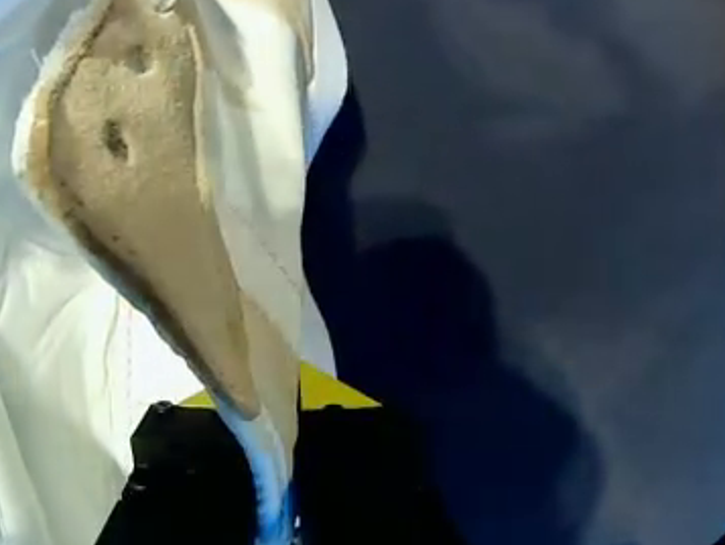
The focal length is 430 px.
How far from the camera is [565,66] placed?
0.633ft

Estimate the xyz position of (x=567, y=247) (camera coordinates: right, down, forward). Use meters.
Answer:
(0.103, -0.009, 0.196)

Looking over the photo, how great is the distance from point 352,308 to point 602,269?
0.129 m

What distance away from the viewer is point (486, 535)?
0.200 metres

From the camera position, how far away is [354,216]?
199 millimetres

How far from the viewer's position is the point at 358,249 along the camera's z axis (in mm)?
199

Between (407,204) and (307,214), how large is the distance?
0.047m

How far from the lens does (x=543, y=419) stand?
19.8 centimetres

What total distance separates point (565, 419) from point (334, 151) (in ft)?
0.600

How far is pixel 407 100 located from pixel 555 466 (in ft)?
0.678

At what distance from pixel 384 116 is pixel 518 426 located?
6.61 inches

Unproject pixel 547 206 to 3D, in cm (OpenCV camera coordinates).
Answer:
(9.2, -2.9, 19.5)

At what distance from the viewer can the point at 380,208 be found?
0.198 m

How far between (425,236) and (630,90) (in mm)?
149

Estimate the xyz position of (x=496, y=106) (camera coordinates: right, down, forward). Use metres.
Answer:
(0.070, -0.079, 0.195)

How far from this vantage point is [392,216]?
198 mm

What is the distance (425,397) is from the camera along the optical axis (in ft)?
0.656

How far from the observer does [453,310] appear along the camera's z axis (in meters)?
0.198
